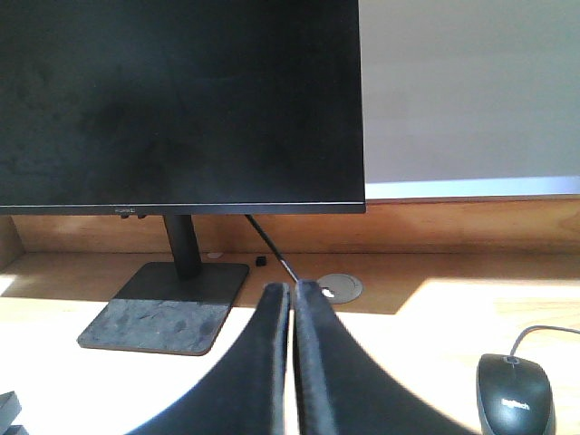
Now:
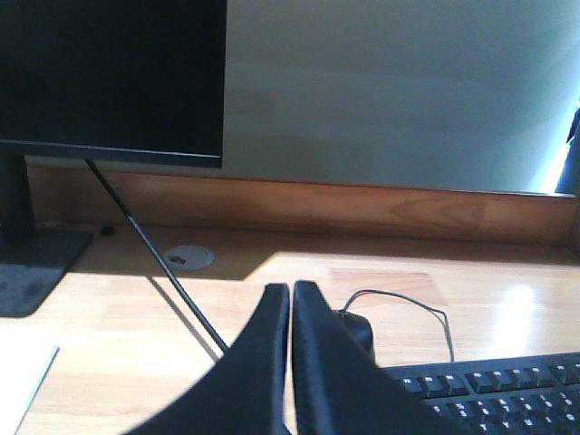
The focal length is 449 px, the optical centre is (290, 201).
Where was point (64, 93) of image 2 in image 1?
[218, 159]
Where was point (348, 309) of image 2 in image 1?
[516, 352]
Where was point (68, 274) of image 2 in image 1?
[233, 309]
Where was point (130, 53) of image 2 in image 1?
[272, 116]
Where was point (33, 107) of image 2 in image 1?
[193, 173]
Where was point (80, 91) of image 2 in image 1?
[230, 156]
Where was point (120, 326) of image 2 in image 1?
hidden
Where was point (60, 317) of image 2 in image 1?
hidden
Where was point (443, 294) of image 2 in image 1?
out of view
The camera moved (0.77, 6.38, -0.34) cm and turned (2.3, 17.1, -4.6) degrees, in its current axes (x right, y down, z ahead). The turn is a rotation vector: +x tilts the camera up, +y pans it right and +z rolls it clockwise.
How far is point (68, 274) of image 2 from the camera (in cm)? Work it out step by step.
In image 1: (233, 309)
Lens distortion: small
Without the rotation = (233, 309) rotated by (-2.3, -17.1, 4.6) degrees = (75, 328)
Parallax in y = 328 - 274 = 54 px
Pixels from centre = 328 - 201 = 127 px
Depth = (focal length × move down - pixels from centre × move ahead) / parallax = (449 × 6.38 - 127 × (-0.34)) / 54 = (2864.62 - (-43.18)) / 54 = 2907.8 / 54 = 53.8 cm
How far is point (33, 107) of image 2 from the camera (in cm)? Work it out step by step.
In image 1: (193, 173)
Lens distortion: small
Without the rotation = (193, 173) rotated by (-2.3, -17.1, 4.6) degrees = (41, 174)
Parallax in y = 174 - 107 = 67 px
Pixels from centre = 174 - 201 = -27 px
Depth = (focal length × move down - pixels from centre × move ahead) / parallax = (449 × 6.38 - (-27) × (-0.34)) / 67 = (2864.62 - 9.18) / 67 = 2855.44 / 67 = 42.6 cm
